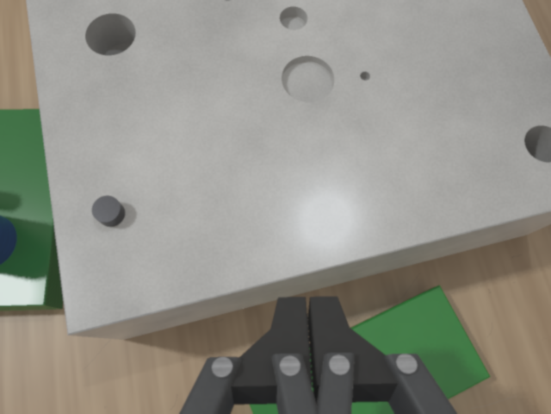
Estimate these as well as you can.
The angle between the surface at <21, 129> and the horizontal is 0 deg.
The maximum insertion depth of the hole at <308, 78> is 4mm.
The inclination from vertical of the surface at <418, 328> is 90 deg.
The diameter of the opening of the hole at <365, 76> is 4mm.
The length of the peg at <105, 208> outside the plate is 7mm.
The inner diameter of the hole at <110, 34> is 21mm.
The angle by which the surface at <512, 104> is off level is 0 deg.
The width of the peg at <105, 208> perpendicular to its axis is 10mm.
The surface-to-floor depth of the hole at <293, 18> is 6mm.
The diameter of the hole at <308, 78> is 21mm.
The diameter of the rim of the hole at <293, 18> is 12mm.
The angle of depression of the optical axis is 73 deg.
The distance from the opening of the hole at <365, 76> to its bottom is 4mm.
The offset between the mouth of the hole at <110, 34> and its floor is 20mm.
